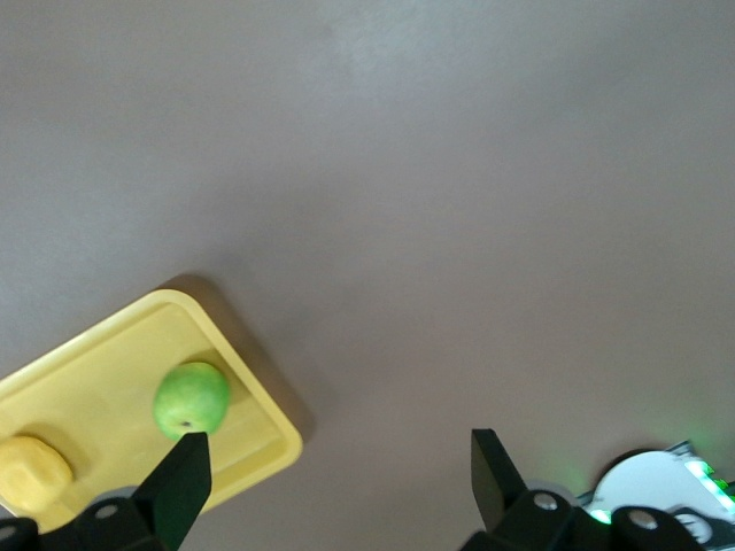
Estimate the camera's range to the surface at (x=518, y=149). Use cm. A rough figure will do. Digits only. 48
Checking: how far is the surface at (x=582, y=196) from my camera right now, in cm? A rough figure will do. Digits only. 51
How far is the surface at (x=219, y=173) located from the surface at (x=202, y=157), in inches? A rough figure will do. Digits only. 1
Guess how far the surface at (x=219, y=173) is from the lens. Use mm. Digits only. 451
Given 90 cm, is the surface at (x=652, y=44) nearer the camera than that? yes
